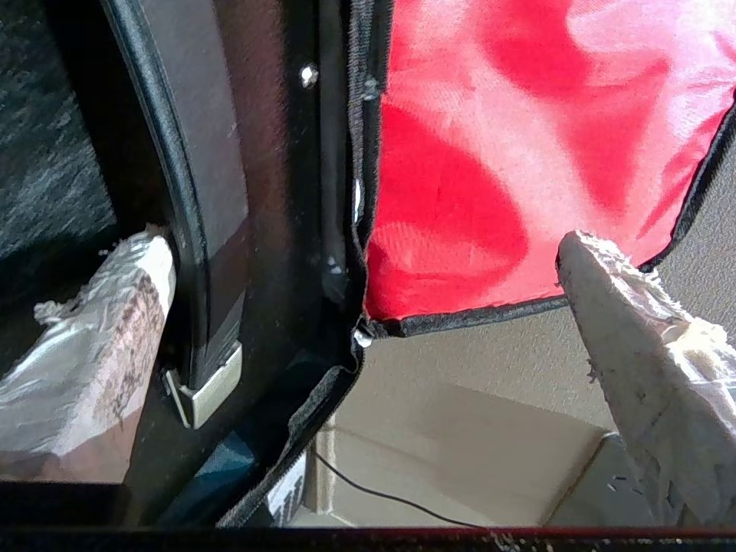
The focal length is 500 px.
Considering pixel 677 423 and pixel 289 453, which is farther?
pixel 289 453

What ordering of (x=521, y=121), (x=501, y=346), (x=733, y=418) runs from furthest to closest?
(x=501, y=346), (x=521, y=121), (x=733, y=418)

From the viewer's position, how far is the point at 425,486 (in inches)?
22.86

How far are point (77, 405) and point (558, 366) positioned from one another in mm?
391

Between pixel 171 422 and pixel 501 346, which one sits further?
pixel 501 346

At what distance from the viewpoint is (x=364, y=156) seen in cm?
21.2

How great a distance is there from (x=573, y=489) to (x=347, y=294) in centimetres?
34.1

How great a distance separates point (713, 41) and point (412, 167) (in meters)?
0.138

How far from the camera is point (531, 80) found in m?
0.223

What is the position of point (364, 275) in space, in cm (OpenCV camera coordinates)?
(-0.3, 0.0, 24.3)

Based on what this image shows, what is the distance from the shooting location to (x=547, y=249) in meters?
0.268

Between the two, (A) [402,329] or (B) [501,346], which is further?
(B) [501,346]

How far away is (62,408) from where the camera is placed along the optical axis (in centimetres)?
6.7

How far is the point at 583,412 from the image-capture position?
0.418m

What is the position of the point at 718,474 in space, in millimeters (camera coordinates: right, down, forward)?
(49, 28, 73)

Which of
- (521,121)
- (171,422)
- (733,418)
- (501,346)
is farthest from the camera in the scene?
(501,346)

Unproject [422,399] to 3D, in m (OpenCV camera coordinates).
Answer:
(0.052, 0.124, 0.500)

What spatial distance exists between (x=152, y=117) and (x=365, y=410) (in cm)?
49.1

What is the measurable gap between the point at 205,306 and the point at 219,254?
1.6 centimetres

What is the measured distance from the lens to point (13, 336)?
119 mm

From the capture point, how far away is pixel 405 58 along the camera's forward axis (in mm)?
217

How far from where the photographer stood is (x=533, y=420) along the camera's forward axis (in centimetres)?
44.7

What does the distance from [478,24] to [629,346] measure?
0.550ft
